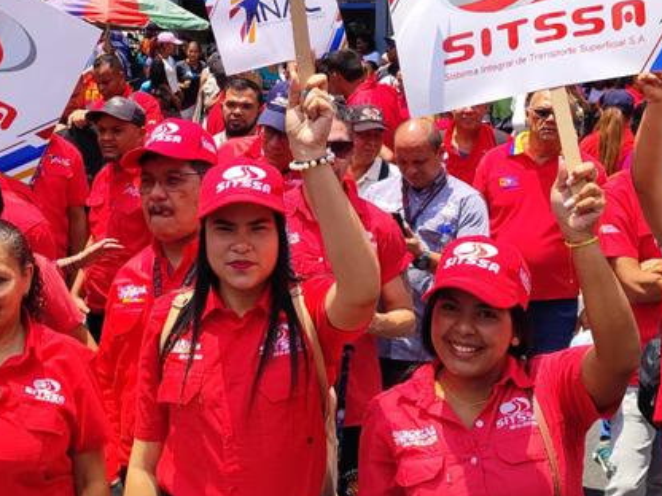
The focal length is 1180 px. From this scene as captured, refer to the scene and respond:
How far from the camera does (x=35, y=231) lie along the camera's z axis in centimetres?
503

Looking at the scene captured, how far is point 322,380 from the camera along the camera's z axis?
3.24 m

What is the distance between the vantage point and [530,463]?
9.85 feet

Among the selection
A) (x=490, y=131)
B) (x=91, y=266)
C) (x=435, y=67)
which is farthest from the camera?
(x=490, y=131)

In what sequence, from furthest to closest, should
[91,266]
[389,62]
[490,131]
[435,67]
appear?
[389,62] → [490,131] → [91,266] → [435,67]

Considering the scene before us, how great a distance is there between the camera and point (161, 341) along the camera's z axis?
329 cm

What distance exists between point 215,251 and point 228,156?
0.54 meters

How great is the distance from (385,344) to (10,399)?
7.09 feet

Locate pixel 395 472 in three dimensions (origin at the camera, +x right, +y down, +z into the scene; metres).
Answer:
(0.16, 0.57, 3.11)

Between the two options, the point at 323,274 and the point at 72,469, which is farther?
the point at 323,274

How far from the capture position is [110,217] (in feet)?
20.1

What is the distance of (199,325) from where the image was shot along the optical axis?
3.23 metres

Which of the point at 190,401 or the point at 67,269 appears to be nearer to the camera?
the point at 190,401

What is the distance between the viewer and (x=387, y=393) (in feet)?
10.4

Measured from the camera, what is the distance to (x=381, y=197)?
5.88m

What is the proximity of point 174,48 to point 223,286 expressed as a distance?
2095 cm

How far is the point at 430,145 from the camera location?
5.86 metres

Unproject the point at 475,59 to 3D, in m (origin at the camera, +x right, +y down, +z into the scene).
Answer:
(0.43, -0.57, 3.54)

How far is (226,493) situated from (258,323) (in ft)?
1.46

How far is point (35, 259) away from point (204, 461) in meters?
0.89

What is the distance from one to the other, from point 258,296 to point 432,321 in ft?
1.58

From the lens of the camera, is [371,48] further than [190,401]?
Yes

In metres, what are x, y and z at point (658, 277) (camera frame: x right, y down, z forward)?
(1.31, 0.11, 4.88)
